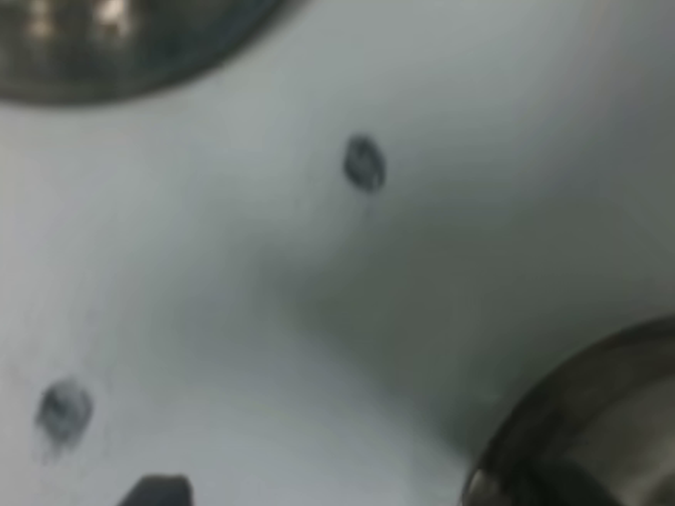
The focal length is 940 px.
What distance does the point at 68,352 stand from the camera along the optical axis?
0.17 metres

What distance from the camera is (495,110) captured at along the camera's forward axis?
177 millimetres

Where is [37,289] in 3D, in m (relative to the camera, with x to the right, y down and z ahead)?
(-0.052, 0.006, 0.164)

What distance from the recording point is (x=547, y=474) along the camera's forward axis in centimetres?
11.1

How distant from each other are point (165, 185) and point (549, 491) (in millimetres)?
89

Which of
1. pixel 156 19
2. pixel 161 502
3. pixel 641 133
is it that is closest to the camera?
pixel 161 502

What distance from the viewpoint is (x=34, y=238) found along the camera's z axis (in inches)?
6.37

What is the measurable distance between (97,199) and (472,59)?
7.2cm

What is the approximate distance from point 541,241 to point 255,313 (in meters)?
0.06

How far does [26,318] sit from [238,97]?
5.4 centimetres

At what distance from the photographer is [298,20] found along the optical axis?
16.5 centimetres

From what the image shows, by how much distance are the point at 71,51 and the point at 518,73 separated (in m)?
0.08

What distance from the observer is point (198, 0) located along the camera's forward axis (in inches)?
6.21

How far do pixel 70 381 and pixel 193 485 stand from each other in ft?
0.10

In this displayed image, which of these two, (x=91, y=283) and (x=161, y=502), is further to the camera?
(x=91, y=283)

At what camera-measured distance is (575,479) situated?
110mm

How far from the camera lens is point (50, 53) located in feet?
0.51

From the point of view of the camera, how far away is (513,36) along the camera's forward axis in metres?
0.17

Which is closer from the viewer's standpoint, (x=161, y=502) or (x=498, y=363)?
(x=161, y=502)

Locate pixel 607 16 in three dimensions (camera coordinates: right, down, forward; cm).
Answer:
(5.0, -4.4, 17.8)

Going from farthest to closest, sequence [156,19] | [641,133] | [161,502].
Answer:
[641,133] > [156,19] > [161,502]

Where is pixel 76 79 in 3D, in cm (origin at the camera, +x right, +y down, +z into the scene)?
(-4.3, -2.9, 15.7)
